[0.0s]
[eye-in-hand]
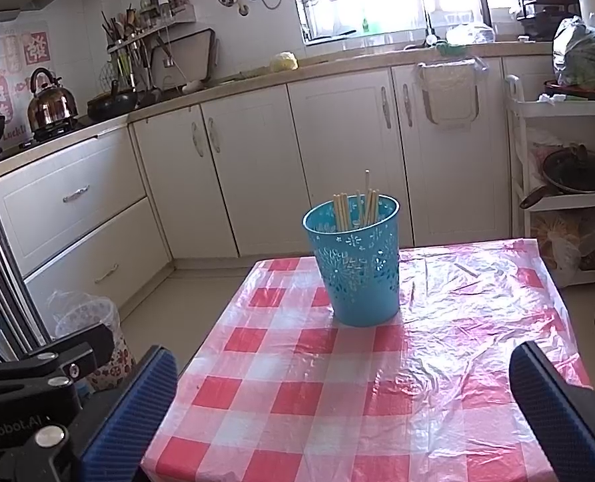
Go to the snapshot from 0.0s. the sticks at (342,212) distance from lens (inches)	23.9
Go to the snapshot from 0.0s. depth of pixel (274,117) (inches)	57.1
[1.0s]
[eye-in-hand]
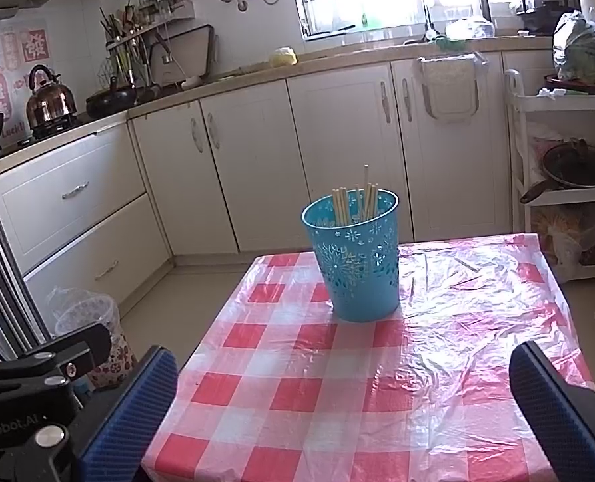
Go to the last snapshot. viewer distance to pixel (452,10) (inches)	61.7
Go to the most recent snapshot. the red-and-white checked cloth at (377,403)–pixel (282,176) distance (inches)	47.5
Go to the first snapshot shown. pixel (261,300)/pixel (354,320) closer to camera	pixel (354,320)
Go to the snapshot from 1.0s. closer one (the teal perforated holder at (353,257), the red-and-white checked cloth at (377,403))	red-and-white checked cloth
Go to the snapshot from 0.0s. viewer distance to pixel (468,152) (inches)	50.2
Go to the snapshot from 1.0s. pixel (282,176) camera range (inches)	60.9
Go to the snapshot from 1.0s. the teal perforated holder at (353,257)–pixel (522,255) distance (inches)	12.5
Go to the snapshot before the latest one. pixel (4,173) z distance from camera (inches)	41.8
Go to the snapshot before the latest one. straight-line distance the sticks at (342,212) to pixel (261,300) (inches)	8.4
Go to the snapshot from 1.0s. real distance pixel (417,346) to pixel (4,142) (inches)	75.4
